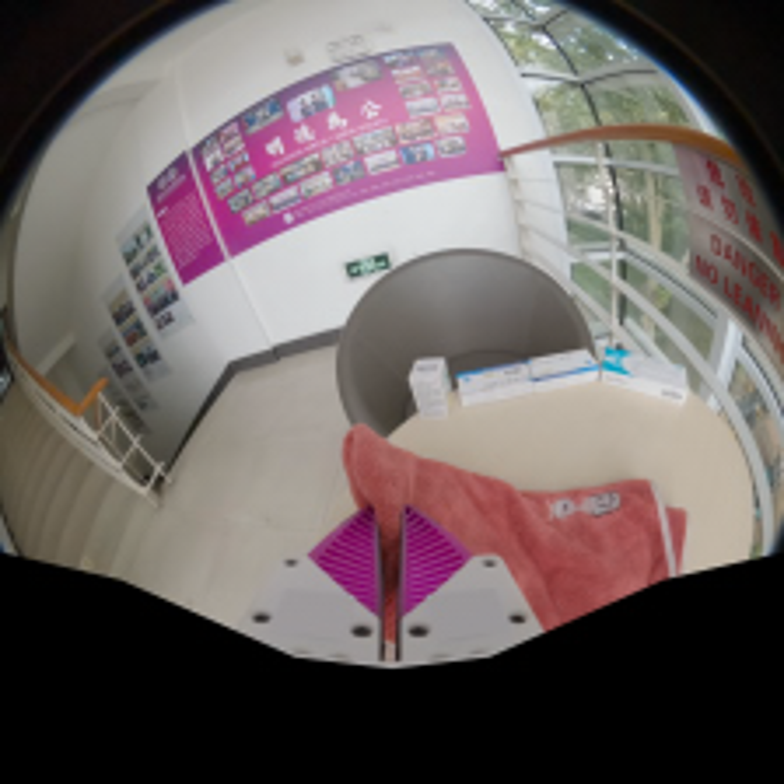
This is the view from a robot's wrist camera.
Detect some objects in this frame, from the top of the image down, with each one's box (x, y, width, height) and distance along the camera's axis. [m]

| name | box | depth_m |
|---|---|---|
| purple wall poster | [147, 154, 77, 130] | 1.750 |
| gray chair | [336, 248, 259, 186] | 0.984 |
| green exit sign | [346, 256, 46, 24] | 2.125 |
| small white box | [532, 350, 66, 42] | 0.403 |
| small white box | [410, 357, 42, 63] | 0.401 |
| small white box | [455, 364, 77, 42] | 0.424 |

